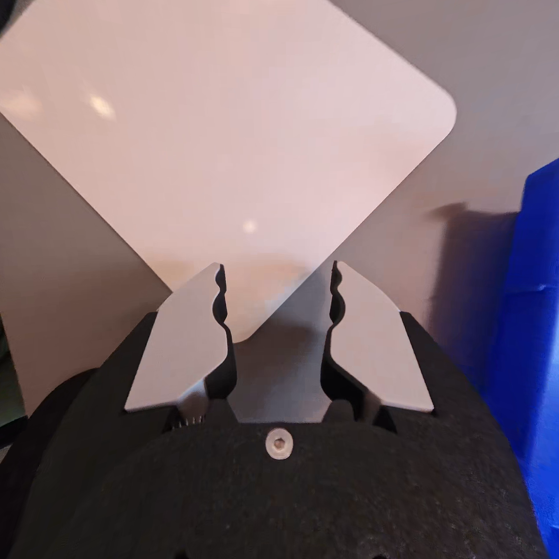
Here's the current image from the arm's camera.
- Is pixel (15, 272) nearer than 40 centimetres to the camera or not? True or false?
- True
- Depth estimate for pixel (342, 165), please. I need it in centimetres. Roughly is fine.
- Roughly 16 centimetres.
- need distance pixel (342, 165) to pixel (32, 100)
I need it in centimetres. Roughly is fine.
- It comes to 26 centimetres.
